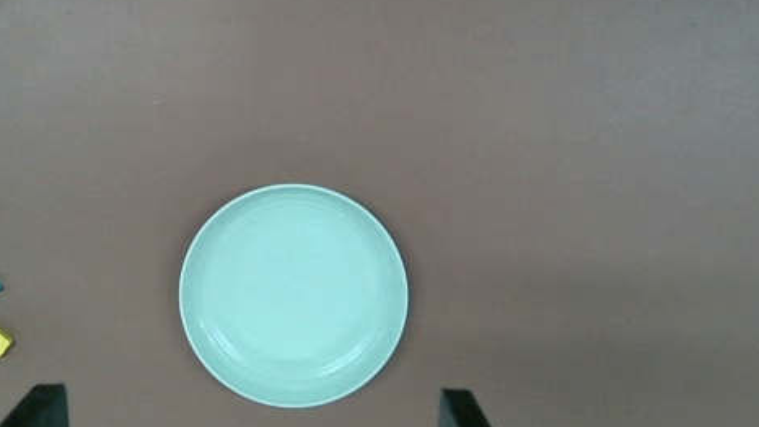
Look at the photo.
**How far ahead of your fingertips is the blue plate located at [293, 286], counting only the way the gripper faces?
[A] 0.391 meters [B] 1.439 meters [C] 0.750 meters**
A

**Find the left/right offset of the blue plate located at [293, 286] relative to the tips of the gripper. Answer in metres.**
Right: 0.009 meters

